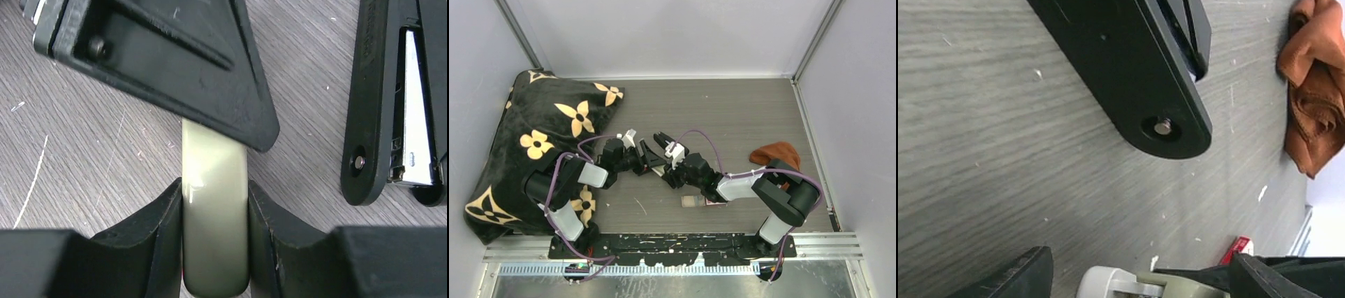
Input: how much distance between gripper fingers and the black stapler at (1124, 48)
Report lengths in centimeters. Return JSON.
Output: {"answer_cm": 7.3}
